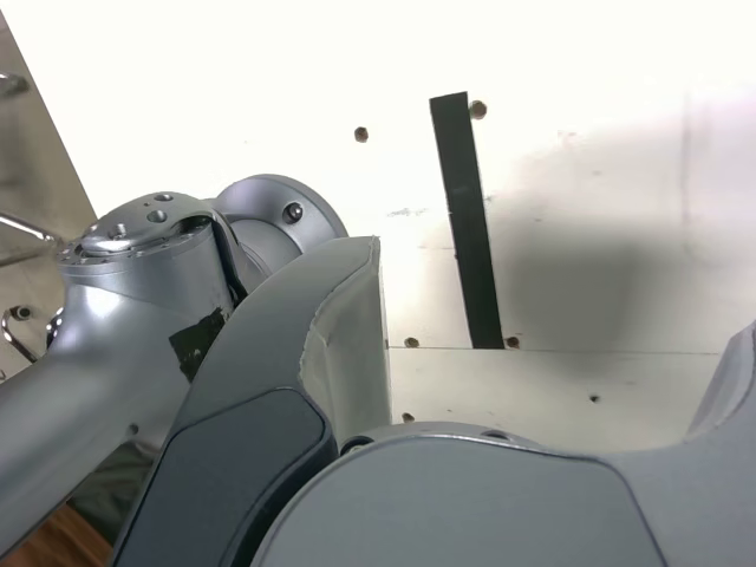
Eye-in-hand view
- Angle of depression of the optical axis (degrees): 56°
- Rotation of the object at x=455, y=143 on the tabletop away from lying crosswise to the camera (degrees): 76°
